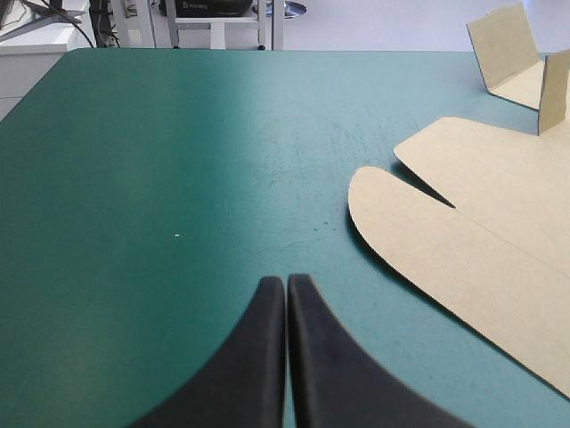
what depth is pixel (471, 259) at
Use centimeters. The camera is 37.9 cm from pixel (471, 259).
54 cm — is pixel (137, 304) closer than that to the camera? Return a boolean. true
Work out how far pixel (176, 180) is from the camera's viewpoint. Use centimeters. Estimated at 44.2 cm.
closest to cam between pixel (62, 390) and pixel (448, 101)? The closer one is pixel (62, 390).
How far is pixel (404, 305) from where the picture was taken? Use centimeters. Roughly 33.9 cm from the viewpoint.
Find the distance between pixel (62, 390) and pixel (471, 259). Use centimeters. I'd say 32.2 cm.
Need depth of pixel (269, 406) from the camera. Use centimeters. Somewhere near 6.3 cm.
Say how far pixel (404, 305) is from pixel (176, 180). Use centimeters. About 24.5 cm.
